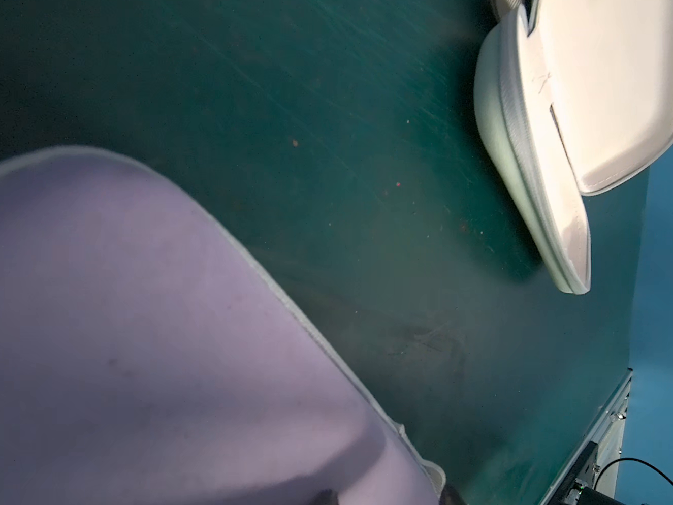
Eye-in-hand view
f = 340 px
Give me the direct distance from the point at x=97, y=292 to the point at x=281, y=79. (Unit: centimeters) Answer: approximately 7.4 cm
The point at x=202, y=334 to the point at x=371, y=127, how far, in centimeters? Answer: approximately 9.0 cm
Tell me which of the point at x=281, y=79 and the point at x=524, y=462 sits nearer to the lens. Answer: the point at x=281, y=79
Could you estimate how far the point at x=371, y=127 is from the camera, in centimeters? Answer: approximately 13.3 cm
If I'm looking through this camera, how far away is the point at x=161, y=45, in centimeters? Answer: approximately 9.6 cm
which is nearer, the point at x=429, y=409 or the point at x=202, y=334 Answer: the point at x=202, y=334
